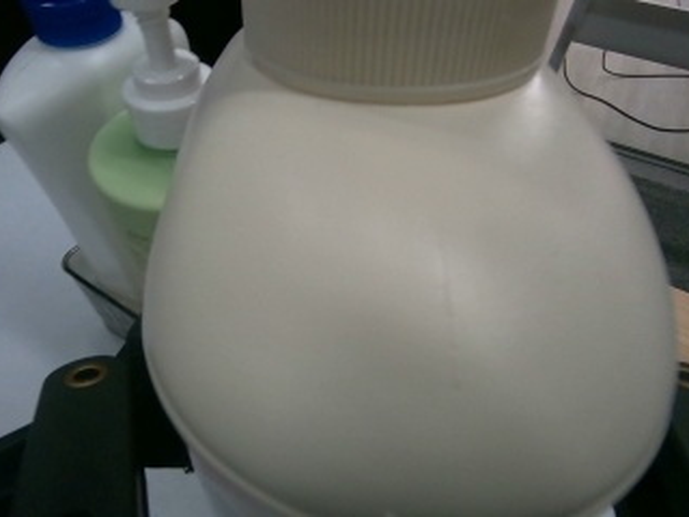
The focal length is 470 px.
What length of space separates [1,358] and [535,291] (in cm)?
38.0

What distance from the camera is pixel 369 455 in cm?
5.7

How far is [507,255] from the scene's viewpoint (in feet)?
0.21

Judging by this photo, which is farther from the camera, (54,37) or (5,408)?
(5,408)

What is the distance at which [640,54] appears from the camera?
55.96 inches

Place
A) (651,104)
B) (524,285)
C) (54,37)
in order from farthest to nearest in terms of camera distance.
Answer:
(651,104), (54,37), (524,285)

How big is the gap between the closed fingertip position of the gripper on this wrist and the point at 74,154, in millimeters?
162

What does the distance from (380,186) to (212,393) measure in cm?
3.6

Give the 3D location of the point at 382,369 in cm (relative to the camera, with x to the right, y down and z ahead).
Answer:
(0.4, 1.3, 5.7)

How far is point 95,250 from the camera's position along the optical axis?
25.3 centimetres

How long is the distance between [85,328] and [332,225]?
0.34 meters

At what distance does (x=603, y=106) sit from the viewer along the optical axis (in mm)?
1670

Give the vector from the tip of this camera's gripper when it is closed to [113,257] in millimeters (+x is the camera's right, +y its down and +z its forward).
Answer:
(-130, -9, 139)

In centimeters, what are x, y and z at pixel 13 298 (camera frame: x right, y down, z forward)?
(-26.1, 3.2, 34.9)

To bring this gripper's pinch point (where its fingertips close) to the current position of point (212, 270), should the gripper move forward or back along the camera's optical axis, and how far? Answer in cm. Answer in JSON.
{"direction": "back", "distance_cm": 4.8}

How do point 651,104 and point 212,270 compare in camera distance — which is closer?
point 212,270

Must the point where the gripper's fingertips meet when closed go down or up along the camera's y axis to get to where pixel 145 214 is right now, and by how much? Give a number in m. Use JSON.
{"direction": "up", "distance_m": 0.025}

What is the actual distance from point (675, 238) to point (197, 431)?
154.3 cm

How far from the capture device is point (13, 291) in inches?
13.87

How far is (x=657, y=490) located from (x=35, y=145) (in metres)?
0.23

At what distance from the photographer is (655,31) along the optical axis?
1.36m

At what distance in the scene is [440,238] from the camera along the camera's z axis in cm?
6.2

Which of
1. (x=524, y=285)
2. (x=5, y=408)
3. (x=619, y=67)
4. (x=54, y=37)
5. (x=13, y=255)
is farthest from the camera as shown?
(x=619, y=67)

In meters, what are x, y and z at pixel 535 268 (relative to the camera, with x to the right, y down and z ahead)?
(0.025, 0.001, 0.063)

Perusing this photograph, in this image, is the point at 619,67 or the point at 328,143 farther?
the point at 619,67

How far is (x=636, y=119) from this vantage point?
1630 mm
